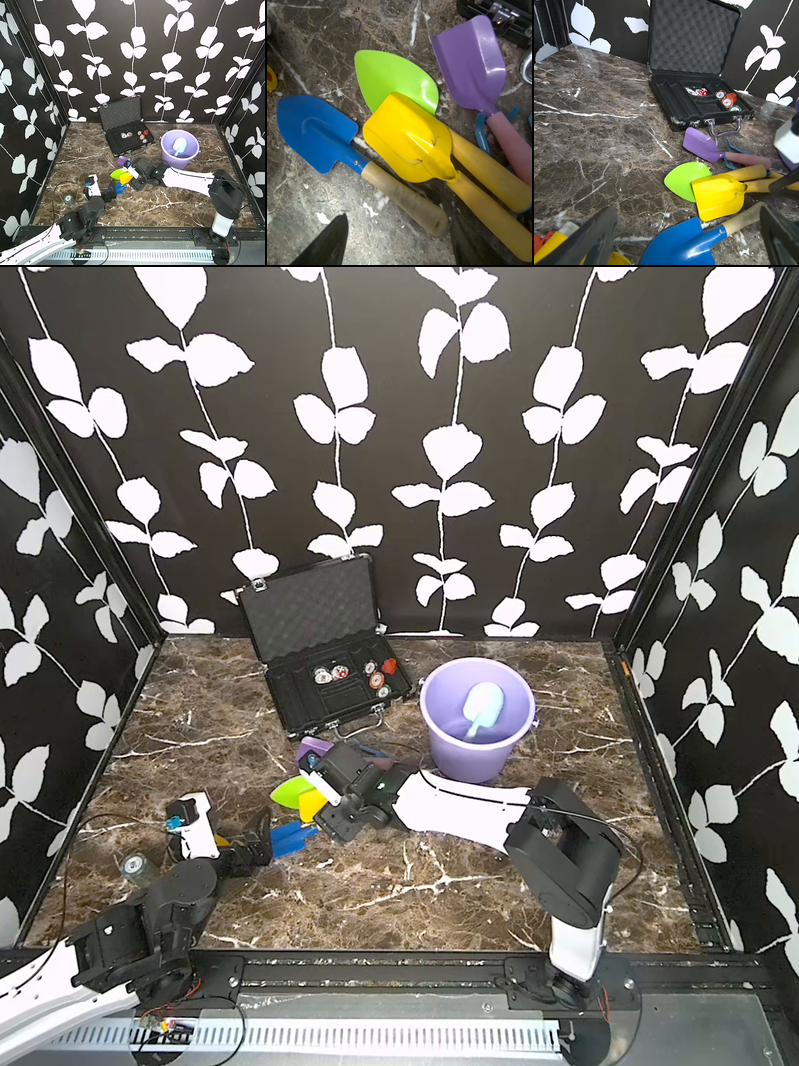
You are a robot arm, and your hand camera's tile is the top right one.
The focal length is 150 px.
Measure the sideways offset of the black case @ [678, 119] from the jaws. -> 19 mm left
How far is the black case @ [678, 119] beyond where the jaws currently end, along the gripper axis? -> Approximately 245 mm
